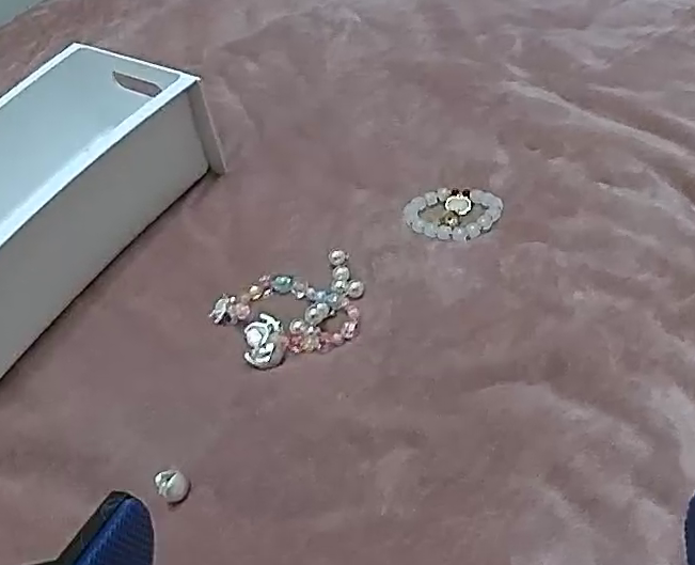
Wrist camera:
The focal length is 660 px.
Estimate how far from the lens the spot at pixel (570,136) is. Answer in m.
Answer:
Around 0.499 m.
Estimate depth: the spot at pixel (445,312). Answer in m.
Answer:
Approximately 0.399 m.
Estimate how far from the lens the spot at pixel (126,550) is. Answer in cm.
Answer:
It's roughly 10.1 cm from the lens.
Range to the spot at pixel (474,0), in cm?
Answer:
About 70.9 cm from the camera.
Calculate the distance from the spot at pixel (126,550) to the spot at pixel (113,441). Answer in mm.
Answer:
They're about 317 mm apart.
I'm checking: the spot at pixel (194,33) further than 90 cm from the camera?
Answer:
No
